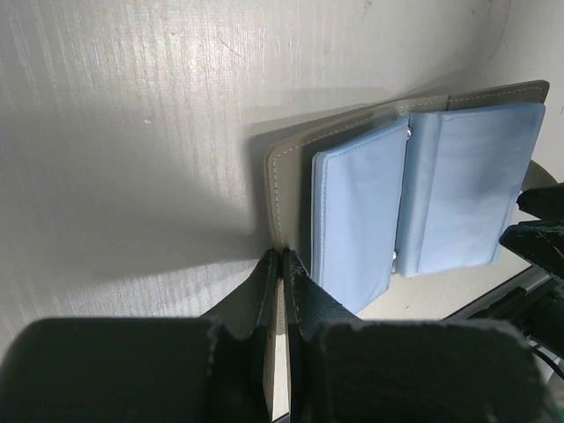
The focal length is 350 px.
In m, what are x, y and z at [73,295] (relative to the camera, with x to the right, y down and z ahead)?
(-0.068, 0.026, 0.112)

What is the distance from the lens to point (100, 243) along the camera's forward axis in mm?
110

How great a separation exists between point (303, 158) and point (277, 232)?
0.031m

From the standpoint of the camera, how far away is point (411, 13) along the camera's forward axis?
135mm

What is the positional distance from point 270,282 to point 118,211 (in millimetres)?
53

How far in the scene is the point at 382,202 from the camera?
0.161 m

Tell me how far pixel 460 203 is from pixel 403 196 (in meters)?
0.030

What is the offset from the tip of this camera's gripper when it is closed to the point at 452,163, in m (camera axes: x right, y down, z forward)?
(0.084, -0.043, 0.011)

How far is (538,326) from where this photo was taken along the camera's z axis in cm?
38.8

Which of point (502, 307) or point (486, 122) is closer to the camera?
point (486, 122)

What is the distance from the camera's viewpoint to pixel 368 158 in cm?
14.4

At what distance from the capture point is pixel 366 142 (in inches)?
5.50

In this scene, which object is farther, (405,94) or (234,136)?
(405,94)

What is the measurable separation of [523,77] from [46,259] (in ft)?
0.831

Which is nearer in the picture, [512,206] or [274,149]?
[274,149]

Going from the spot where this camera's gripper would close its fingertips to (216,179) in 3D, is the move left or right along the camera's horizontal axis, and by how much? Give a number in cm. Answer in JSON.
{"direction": "left", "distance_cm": 2.1}

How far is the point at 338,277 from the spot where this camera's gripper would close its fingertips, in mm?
33

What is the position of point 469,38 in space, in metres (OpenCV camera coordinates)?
(0.090, -0.085, 0.159)

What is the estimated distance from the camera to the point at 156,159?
0.108 m

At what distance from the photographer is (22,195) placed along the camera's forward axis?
0.093m

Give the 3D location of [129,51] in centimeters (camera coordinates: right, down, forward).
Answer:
(-4.0, -4.5, 9.1)

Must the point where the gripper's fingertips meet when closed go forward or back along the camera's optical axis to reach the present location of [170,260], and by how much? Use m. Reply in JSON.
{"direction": "back", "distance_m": 0.024}

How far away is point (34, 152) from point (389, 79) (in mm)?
130

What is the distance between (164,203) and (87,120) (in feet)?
0.111

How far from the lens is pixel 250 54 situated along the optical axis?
0.109 metres

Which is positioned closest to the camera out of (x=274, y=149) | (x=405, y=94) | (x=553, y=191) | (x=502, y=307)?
(x=274, y=149)

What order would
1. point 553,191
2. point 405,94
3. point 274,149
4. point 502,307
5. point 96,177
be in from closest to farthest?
point 96,177 → point 274,149 → point 405,94 → point 553,191 → point 502,307
